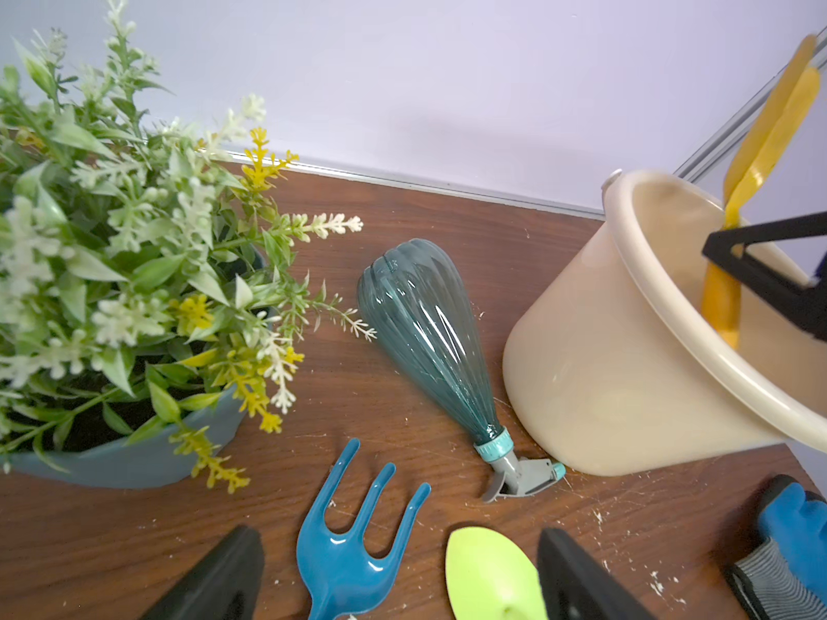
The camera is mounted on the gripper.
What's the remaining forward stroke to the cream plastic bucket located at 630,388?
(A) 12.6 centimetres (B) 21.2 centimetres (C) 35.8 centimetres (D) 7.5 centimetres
(A) 12.6 centimetres
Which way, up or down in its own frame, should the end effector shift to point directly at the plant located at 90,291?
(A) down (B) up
(B) up
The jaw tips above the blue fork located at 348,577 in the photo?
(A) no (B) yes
(B) yes
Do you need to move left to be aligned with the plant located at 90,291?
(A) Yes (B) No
(A) Yes
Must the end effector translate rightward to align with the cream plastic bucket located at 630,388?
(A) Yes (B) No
(A) Yes
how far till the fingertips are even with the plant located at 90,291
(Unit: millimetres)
27 millimetres
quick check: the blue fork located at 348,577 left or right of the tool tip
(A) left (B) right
(A) left
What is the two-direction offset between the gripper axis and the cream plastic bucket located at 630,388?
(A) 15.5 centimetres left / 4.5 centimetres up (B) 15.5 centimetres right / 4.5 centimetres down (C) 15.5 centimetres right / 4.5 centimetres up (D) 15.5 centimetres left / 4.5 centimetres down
(B) 15.5 centimetres right / 4.5 centimetres down
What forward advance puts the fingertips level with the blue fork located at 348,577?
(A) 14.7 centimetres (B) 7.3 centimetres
(B) 7.3 centimetres
